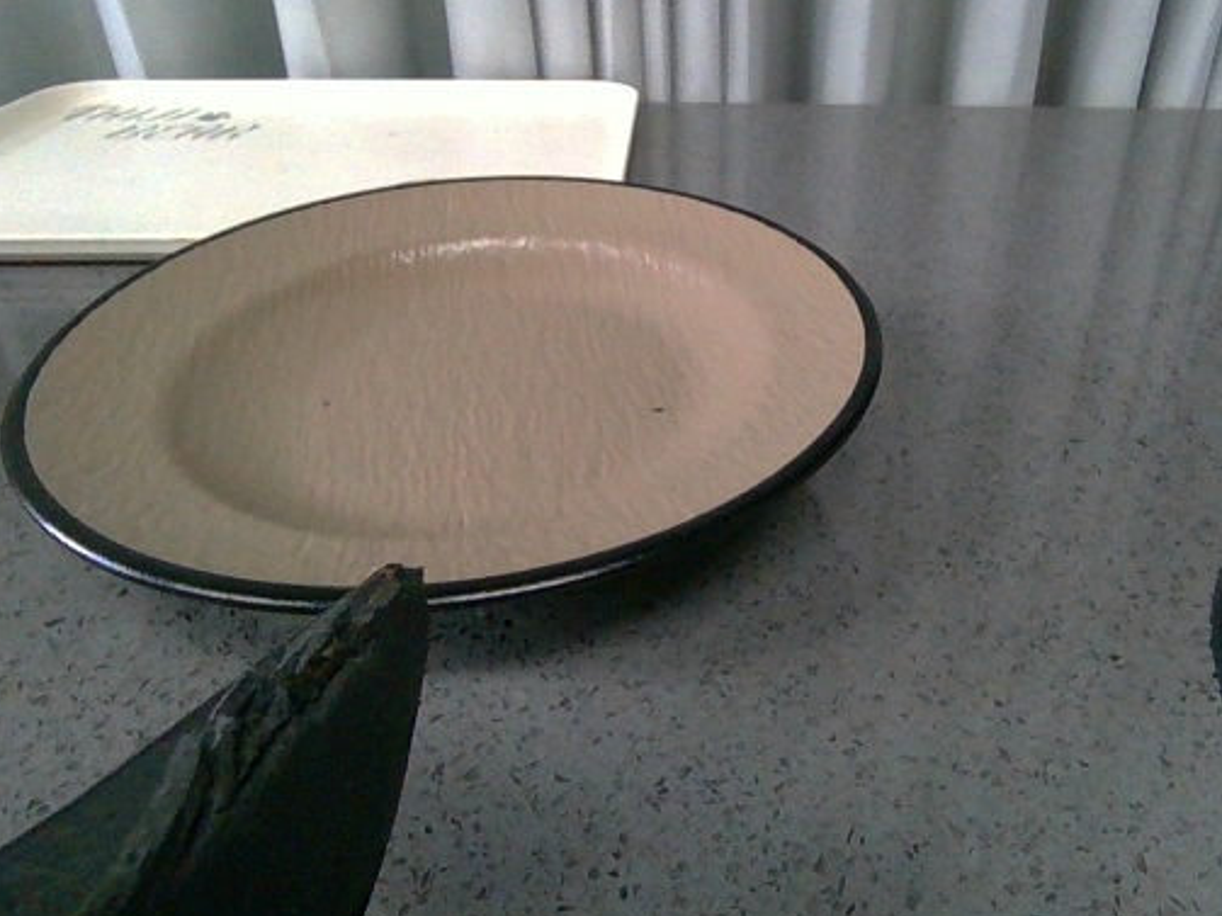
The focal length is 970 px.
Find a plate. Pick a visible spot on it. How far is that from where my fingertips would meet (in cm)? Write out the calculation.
Where the fingertips would meet: at (795, 595), depth ≈ 10.0 cm
Plate: at (431, 370), depth ≈ 29.6 cm
Ahead = object depth - fingertip depth = 29.6 - 10.0 = 19.6 cm
Right of the fingertips ≈ -9.6 cm
Down from the fingertips ≈ -2.5 cm
Straight-line distance = sqrt(ahead^2 + right^2 + down^2) = sqrt(19.6^2 + (-9.6)^2 + (-2.5)^2) = 22.0 cm
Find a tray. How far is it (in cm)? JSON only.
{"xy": [261, 159], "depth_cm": 54.1}
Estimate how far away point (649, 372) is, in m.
0.29
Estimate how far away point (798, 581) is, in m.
0.25
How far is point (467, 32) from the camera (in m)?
0.64
